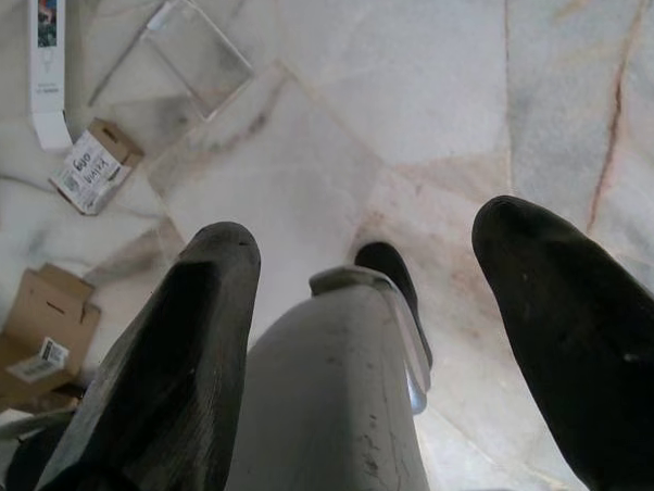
Estimate how far from the lens the surface at column 184, row 230 is. Answer in mm. Roughly is fine.
660 mm
Estimate how far from the lens the surface at column 48, row 349 is. Answer in mm. Roughly is fine.
713 mm
Estimate how far from the lens the surface at column 466, row 11 is. Answer in mm. Roughly is fine.
562 mm
Estimate how far from the lens the surface at column 244, row 111 is. Answer in mm. Roughly is fine.
629 mm
Estimate how far from the lens the surface at column 46, row 403 is. Answer in mm. Roughly is fine.
674 mm
Estimate how far from the lens the surface at column 302, row 153 is. Answer in mm. Roughly is fine.
616 mm
Tell me the distance between the camera and the surface at column 413, row 239. Answer in mm. Roughly is fine.
594 mm
Give the 3D distance separating the surface at column 244, row 111 and the surface at column 46, row 403. Answer in mm. Roughly is fine.
538 mm
